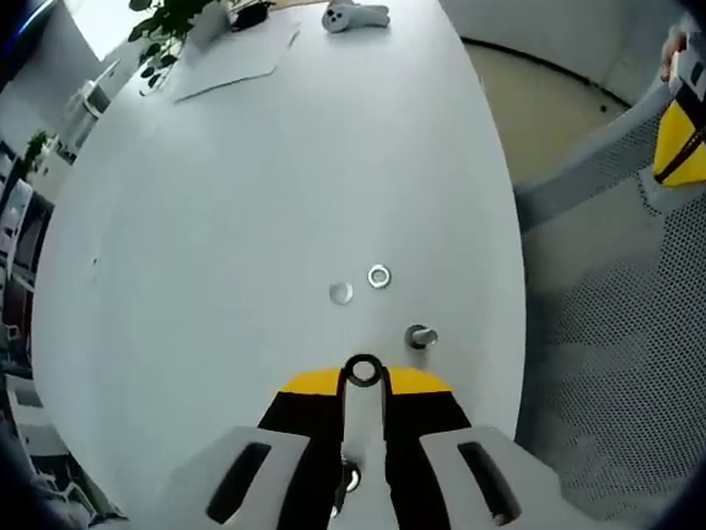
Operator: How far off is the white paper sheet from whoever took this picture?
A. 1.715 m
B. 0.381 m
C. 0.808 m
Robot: B
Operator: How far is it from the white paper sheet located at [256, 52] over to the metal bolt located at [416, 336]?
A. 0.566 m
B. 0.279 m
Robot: A
